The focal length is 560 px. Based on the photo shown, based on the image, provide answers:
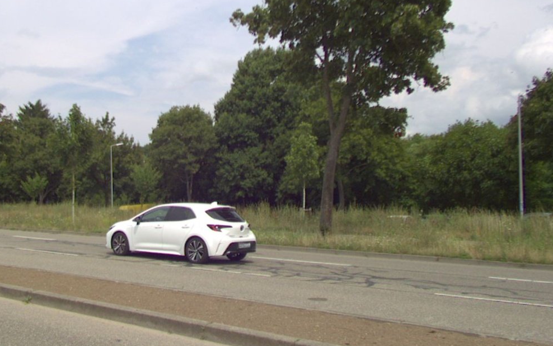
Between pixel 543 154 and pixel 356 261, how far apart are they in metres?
22.6

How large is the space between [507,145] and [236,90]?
21.7 metres

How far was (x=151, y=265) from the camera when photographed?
11735 millimetres

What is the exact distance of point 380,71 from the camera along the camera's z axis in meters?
19.2

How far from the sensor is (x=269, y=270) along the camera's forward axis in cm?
1181

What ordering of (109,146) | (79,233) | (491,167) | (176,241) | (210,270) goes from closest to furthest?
(210,270) < (176,241) < (79,233) < (491,167) < (109,146)

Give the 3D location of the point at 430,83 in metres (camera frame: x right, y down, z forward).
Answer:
(5.15, -2.98, 20.63)

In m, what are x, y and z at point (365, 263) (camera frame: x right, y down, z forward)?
(2.12, 2.17, 14.37)

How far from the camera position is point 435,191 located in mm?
41661

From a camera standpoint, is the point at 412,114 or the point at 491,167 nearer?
the point at 412,114

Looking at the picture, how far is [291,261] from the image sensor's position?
1436cm

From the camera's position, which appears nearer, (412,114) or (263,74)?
(412,114)

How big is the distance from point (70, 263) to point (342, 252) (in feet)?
29.5

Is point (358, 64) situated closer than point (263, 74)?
Yes

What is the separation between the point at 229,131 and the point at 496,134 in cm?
1915

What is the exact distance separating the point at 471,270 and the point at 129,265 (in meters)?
7.57

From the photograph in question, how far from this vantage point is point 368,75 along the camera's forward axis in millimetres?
21880

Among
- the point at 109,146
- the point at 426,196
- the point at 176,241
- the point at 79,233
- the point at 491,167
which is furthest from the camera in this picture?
the point at 109,146

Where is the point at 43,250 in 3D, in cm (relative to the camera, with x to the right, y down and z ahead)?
(-654, 213, 1489)

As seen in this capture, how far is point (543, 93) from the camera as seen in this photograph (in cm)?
3309

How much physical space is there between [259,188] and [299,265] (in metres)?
33.8

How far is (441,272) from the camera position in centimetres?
1256

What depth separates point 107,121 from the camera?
5667 centimetres
